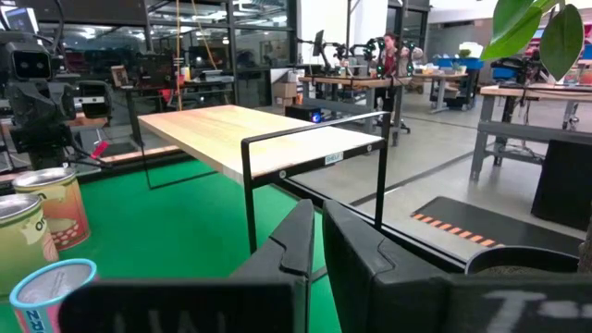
lateral offset of the can @ 50,183 from the gripper fingers, in metres? Just the number. Use signs: + is right.
-0.324
How far does the can @ 50,183 lie from the point of view of this shot, in metres? Just the number.
0.383
